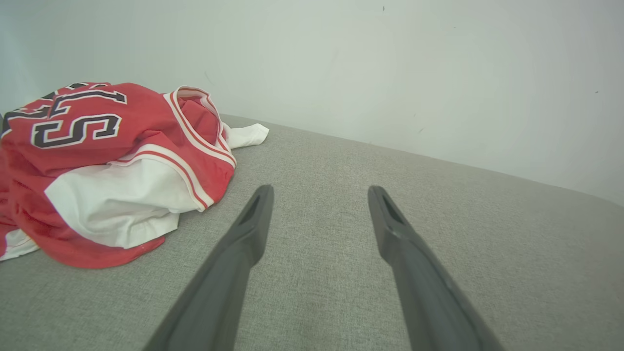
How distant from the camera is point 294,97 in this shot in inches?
24.28

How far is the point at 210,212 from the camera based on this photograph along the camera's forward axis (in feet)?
0.803

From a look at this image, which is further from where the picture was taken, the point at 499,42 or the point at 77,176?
the point at 499,42

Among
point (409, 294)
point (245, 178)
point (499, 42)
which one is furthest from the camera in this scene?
point (499, 42)

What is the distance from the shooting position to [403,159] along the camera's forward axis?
16.36 inches

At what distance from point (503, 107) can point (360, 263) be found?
23.96 inches

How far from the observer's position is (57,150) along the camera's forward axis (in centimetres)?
19.4

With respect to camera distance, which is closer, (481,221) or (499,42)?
(481,221)

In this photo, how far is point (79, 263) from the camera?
0.182m

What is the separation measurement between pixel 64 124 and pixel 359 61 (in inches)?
20.99

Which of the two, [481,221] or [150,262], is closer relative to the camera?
[150,262]

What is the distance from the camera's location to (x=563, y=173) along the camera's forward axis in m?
0.650

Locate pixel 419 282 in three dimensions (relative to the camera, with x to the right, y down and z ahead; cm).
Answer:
(2.9, 3.1, 6.4)

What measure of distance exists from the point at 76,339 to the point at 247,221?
18.0 centimetres

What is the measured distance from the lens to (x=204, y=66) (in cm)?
60.1

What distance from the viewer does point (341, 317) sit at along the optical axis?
18.1 centimetres

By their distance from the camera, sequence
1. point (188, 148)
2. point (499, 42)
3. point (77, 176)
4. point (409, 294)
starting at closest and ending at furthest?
1. point (409, 294)
2. point (77, 176)
3. point (188, 148)
4. point (499, 42)

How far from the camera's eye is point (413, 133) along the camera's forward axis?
25.09 inches

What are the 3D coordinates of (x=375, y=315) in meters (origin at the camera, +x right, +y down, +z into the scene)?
(0.050, 0.116, 0.186)

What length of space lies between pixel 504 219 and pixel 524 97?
43.5 cm

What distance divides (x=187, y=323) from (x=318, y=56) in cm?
59.4

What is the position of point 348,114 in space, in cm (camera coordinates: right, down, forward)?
(9.6, -13.9, 62.6)

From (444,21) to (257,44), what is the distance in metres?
0.420
